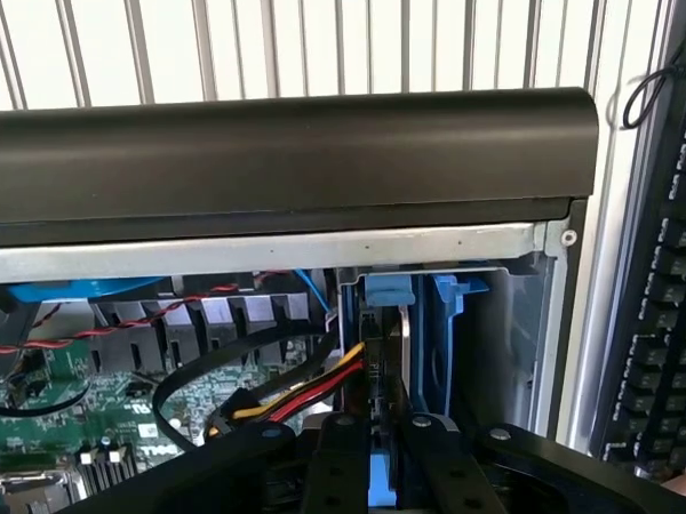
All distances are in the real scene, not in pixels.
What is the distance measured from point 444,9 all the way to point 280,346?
224 mm

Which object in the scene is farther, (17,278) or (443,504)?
(17,278)

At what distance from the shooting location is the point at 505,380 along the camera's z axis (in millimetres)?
196

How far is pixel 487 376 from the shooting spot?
0.714 ft

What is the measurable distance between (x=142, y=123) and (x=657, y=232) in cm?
32.0

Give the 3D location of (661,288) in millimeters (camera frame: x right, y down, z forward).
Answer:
(211, 21, 296)

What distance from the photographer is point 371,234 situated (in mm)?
135

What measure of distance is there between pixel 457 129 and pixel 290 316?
0.423 ft

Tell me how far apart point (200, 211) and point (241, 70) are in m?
0.186

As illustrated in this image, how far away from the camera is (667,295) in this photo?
0.966 ft

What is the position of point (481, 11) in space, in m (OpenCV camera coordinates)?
(0.085, -0.151, 0.277)

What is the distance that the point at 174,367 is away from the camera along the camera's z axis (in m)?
0.232

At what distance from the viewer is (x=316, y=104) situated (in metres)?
0.130

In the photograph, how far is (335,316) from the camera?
0.636ft

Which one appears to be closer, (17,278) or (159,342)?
(17,278)

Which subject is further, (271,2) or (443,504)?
(271,2)

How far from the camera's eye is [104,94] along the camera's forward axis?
0.925ft
